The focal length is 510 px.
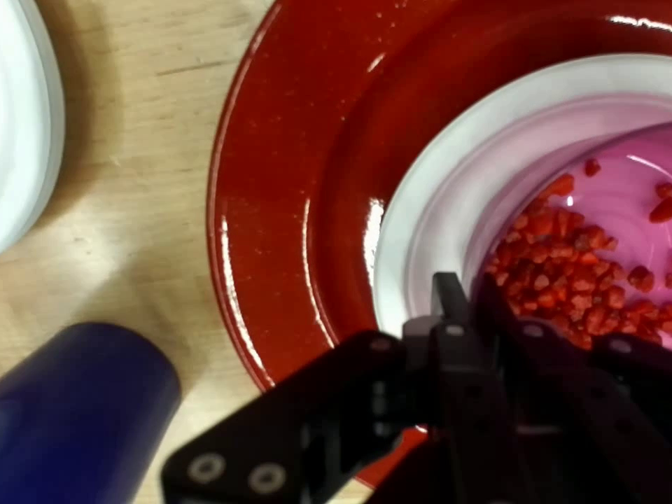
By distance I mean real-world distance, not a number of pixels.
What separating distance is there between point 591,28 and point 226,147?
0.404 ft

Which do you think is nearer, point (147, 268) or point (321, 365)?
point (321, 365)

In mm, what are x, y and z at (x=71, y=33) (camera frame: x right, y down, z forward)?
(-90, -75, 182)

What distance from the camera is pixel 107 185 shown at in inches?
8.05

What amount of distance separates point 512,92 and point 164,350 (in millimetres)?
178

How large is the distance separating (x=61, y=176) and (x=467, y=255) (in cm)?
15.6

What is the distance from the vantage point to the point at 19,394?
0.603ft

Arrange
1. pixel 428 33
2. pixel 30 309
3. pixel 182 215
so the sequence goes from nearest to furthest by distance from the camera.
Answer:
pixel 428 33 → pixel 182 215 → pixel 30 309

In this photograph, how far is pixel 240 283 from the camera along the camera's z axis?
190mm

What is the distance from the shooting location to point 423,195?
0.569ft

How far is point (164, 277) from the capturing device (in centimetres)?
21.8

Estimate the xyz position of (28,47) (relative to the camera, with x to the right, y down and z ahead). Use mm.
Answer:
(-94, -63, 165)

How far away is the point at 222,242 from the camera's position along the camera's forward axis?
185 mm

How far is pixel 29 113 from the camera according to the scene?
174 mm

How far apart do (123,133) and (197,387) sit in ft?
0.38

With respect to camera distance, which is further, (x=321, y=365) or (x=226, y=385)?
(x=226, y=385)

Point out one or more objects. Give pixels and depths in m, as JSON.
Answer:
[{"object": "white paper plate", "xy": [411, 204], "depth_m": 0.176}, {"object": "red plate", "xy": [281, 176], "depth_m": 0.177}]

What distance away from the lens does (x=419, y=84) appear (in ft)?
0.54
